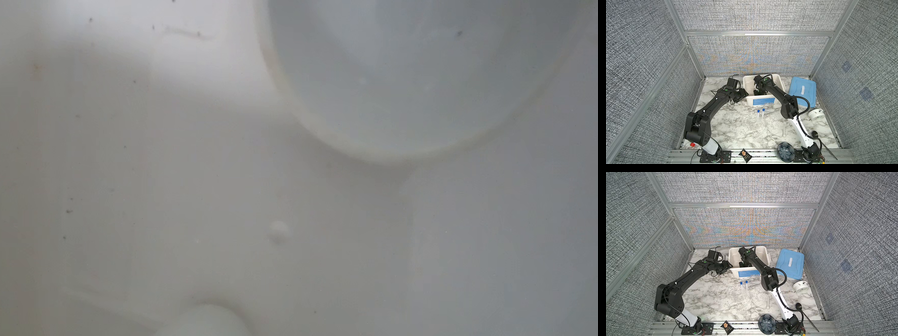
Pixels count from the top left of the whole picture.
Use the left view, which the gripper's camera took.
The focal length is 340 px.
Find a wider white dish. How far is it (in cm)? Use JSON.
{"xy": [422, 35], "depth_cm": 8.8}
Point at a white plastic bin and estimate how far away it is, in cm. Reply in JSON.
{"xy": [528, 287], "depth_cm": 10.0}
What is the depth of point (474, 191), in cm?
9.5
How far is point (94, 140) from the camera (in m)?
0.114
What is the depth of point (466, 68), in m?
0.088
